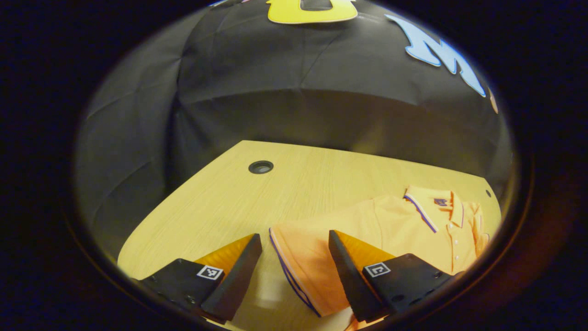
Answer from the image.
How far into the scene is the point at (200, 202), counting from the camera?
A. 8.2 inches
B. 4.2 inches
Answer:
A
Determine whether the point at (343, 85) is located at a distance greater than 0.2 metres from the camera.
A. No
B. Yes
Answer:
B
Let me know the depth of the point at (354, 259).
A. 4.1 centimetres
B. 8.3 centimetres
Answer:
B
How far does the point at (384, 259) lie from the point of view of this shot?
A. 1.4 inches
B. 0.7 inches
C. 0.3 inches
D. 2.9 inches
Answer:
D
